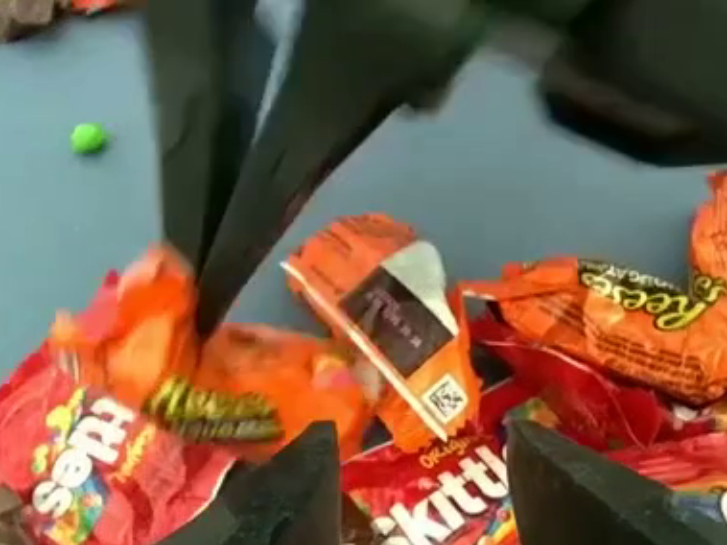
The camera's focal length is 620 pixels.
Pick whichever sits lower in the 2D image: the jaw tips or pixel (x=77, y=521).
Pixel (x=77, y=521)

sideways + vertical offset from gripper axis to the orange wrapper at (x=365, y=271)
0.011 meters left, 0.021 meters up

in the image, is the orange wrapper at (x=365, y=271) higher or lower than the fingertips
Higher

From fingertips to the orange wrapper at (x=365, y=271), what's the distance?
About 0.062 meters

